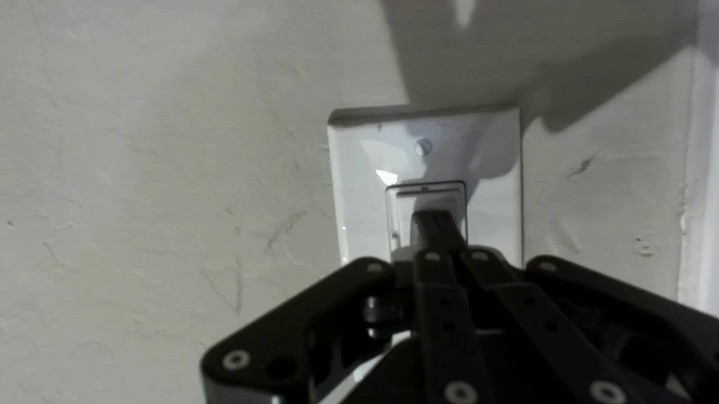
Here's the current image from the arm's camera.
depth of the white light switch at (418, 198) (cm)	17.4
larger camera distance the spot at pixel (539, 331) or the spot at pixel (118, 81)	spot at pixel (118, 81)
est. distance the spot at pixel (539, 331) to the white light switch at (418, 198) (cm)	9.2
